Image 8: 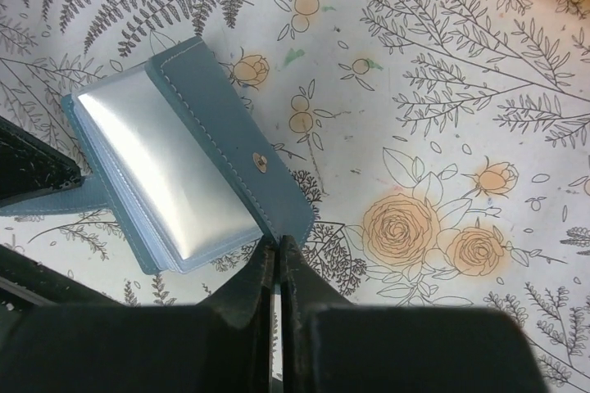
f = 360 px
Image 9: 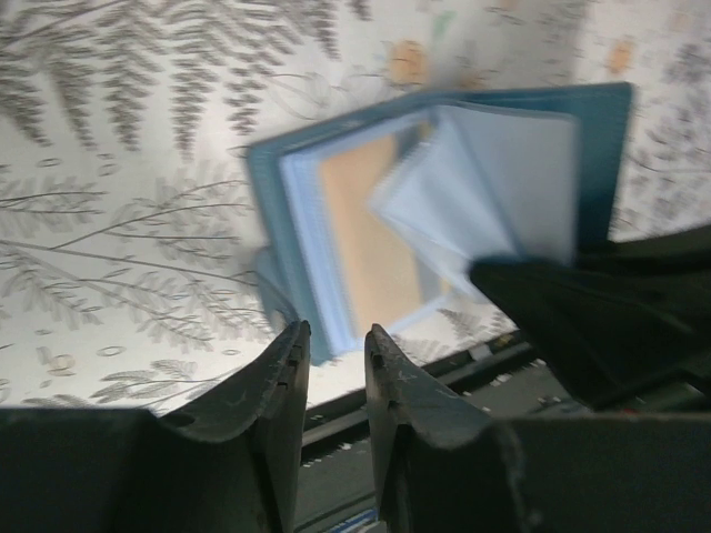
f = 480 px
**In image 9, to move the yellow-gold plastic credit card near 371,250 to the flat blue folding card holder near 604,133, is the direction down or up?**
up

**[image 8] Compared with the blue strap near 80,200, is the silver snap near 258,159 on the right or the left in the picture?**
right

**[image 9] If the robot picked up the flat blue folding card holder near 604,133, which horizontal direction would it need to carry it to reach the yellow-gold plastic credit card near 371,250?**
left

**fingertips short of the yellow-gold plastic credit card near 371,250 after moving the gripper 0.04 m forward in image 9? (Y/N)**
Y.

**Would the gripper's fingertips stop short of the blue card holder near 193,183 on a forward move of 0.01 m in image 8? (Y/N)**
Y.

